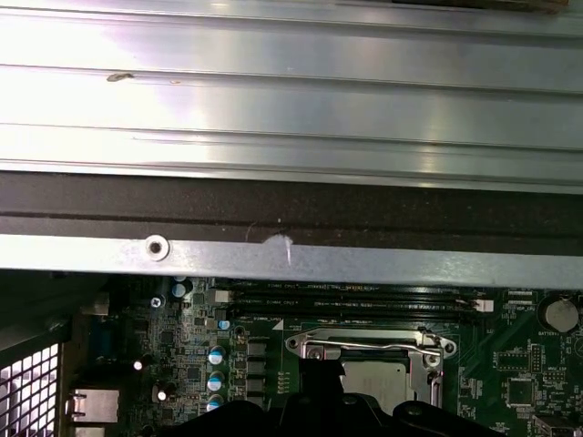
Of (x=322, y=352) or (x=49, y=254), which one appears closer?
(x=49, y=254)

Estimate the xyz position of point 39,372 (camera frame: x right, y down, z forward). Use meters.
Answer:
(-0.114, 0.068, 0.162)

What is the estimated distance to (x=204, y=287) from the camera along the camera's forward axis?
0.214m

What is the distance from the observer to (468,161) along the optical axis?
25.7cm

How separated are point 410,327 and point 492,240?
16.1cm

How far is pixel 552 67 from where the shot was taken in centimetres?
24.9

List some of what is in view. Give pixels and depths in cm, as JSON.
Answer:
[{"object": "cpu", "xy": [382, 381], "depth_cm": 20.7}, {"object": "lever", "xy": [372, 347], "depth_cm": 21.2}]

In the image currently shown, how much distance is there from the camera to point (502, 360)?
217 millimetres

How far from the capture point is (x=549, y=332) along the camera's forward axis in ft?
0.718

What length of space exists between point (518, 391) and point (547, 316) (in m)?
0.049

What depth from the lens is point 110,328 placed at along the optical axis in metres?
0.207

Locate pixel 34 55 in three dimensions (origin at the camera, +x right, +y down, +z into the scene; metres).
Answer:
(-0.171, -0.112, 0.237)

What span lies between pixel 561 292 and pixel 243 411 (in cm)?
21.4

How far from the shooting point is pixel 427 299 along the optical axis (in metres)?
0.215

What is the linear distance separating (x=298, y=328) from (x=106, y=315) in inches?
4.43

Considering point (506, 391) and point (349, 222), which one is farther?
point (506, 391)

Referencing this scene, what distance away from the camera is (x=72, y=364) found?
0.603 ft

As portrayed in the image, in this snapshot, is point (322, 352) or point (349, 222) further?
point (322, 352)
